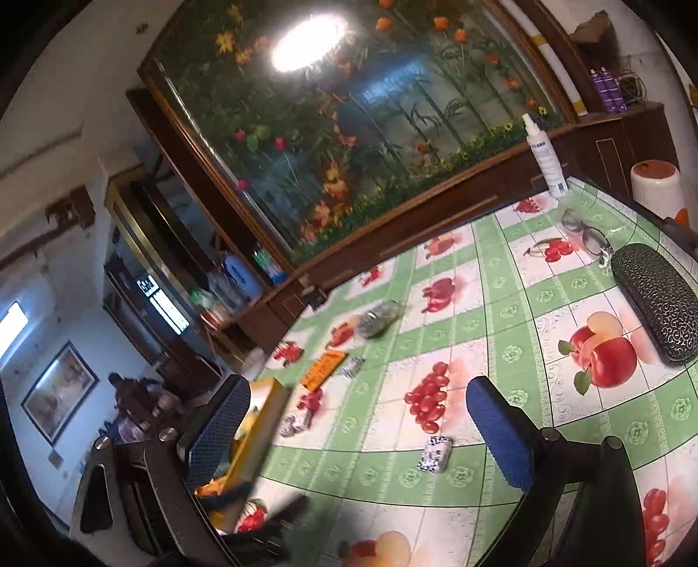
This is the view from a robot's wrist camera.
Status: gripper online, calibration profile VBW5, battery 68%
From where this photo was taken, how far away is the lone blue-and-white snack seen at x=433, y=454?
0.20 m
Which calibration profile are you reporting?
My calibration profile is VBW5.
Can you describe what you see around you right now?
I'm looking across a table with a patterned cloth, with small wrapped items, a spray bottle, glasses and a case on it. Behind the table is a large wood-framed panel showing flowers and plants, and the rest of the room opens up on the left. My two gripper fingers are visible in the foreground.
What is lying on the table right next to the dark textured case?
A pair of glasses
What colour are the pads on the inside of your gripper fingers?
Dark blue
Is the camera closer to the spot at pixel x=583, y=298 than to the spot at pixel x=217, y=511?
no
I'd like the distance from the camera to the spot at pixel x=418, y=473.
0.20 m
